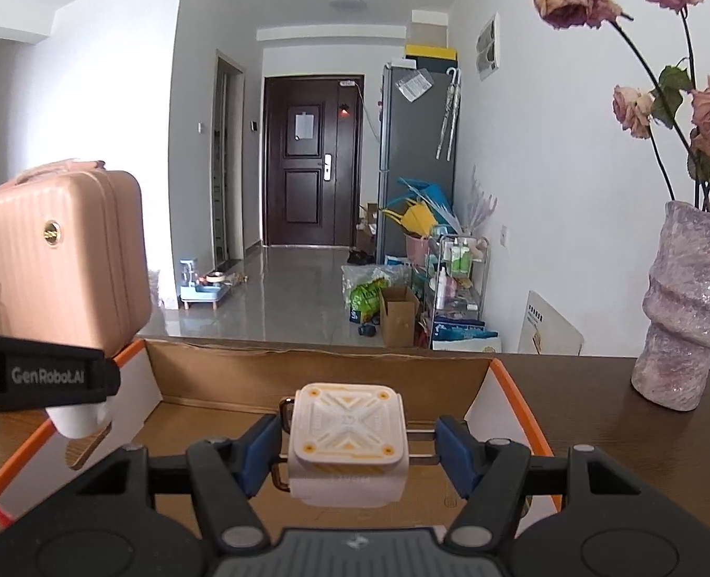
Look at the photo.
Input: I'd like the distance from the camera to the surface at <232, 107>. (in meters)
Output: 3.605 meters.
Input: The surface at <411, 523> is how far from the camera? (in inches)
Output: 9.0 inches.
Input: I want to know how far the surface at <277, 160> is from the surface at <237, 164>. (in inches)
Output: 32.3 inches.
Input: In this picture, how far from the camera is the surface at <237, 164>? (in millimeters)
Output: 3725 millimeters.
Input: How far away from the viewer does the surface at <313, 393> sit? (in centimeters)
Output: 13.4 centimeters.
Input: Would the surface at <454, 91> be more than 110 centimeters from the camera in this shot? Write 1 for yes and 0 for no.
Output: 1
